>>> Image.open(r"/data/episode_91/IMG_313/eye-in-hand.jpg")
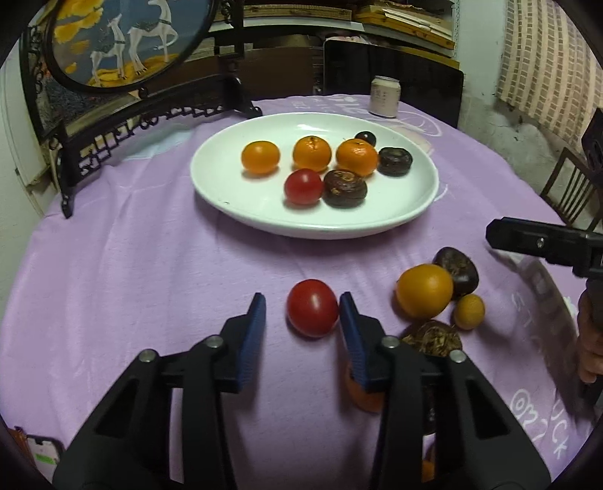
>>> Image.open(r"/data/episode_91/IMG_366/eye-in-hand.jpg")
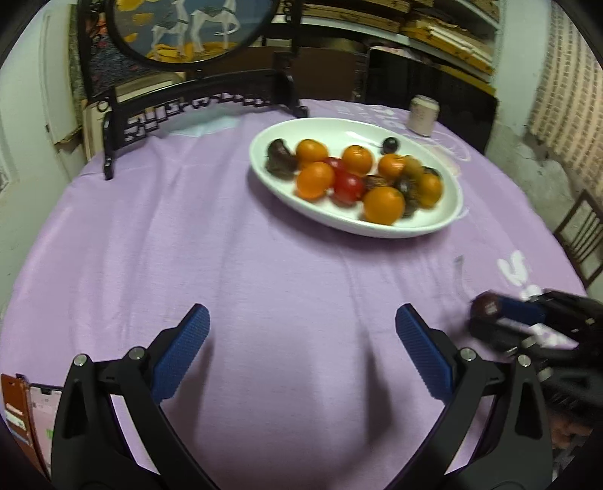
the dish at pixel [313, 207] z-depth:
17.2 centimeters.
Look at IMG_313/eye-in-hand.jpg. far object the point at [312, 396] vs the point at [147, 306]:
The point at [147, 306].
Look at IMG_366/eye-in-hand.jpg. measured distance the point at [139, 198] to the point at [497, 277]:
41.8 centimeters.
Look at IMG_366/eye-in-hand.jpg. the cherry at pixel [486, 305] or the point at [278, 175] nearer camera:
The cherry at pixel [486, 305].
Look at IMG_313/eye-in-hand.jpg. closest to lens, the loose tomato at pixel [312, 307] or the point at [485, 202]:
The loose tomato at pixel [312, 307].
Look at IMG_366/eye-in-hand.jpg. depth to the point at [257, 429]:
9.8 centimeters.
